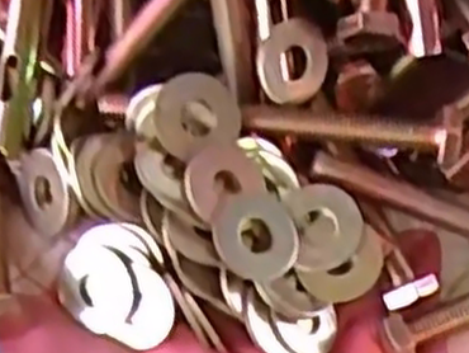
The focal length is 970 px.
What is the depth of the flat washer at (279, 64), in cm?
28.4
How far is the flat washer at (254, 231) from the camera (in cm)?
26.7
